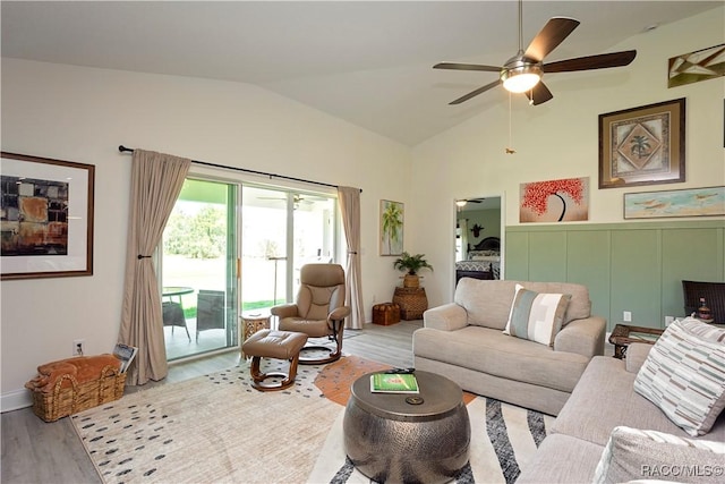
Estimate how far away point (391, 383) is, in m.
2.020
